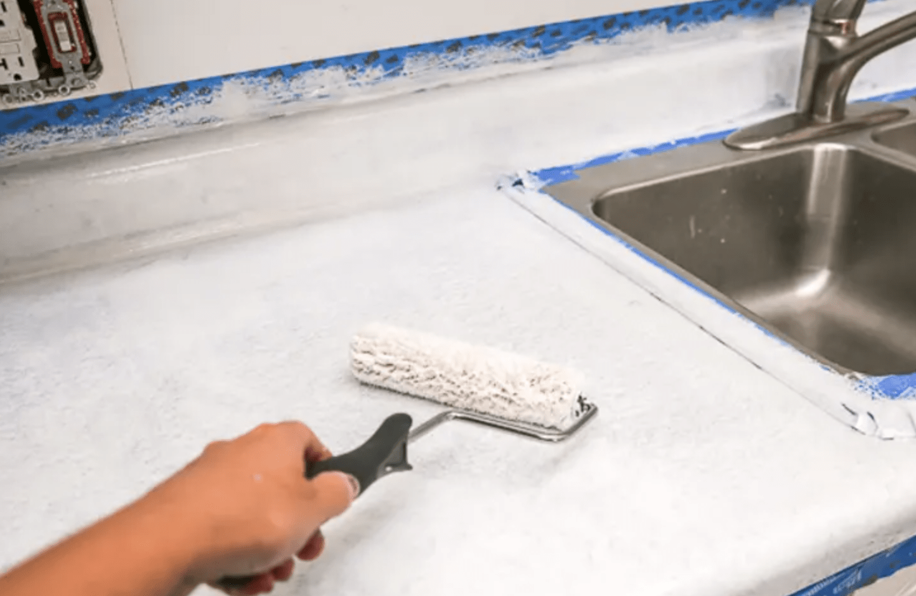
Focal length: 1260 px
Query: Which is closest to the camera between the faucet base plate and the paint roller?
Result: the paint roller
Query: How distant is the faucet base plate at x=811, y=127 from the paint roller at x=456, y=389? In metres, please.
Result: 0.674 m
